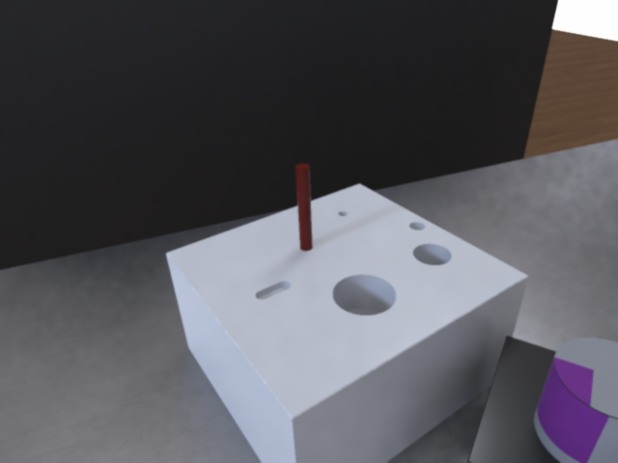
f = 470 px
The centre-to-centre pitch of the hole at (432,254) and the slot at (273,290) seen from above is 9.0 cm.
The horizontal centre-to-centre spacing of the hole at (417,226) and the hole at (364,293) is 7.3 cm.
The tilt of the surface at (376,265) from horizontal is 0 degrees.
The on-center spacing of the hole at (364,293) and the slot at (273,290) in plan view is 4.6 cm.
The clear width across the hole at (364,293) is 3.1 cm.
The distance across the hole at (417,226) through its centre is 0.9 cm.
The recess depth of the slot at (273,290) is 0.4 cm.
